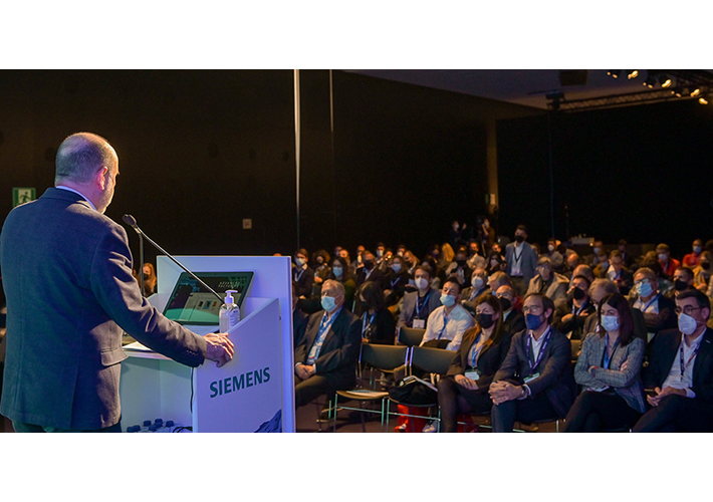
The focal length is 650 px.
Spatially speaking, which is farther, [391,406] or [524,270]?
[524,270]

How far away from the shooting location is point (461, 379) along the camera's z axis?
181 inches

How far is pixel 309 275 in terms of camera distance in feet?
31.0

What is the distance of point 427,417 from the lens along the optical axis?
15.2 feet

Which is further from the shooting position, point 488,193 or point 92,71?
point 488,193

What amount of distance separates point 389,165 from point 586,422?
1204 cm

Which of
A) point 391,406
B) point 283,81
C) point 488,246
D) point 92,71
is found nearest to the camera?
point 391,406

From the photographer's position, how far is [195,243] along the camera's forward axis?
1196 centimetres

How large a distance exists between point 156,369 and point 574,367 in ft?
9.01

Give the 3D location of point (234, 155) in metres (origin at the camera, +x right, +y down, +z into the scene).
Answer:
(-2.35, -1.84, 12.55)

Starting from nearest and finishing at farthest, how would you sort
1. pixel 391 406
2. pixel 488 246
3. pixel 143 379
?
1. pixel 143 379
2. pixel 391 406
3. pixel 488 246

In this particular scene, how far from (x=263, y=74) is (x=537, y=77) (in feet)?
21.5

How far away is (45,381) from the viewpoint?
2.18 meters

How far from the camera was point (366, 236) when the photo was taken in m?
15.2

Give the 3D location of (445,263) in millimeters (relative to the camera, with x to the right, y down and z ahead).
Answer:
(1712, 242, 12578)

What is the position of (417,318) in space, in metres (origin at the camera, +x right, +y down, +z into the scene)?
(0.64, 0.72, 6.93)

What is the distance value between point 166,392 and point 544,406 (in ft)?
7.88

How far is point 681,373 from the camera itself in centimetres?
412

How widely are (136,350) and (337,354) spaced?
2374mm

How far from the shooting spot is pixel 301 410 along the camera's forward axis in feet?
19.0

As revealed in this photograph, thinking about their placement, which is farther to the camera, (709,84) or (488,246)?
(488,246)

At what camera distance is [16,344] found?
2229 millimetres

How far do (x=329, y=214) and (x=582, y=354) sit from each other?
9.60 m
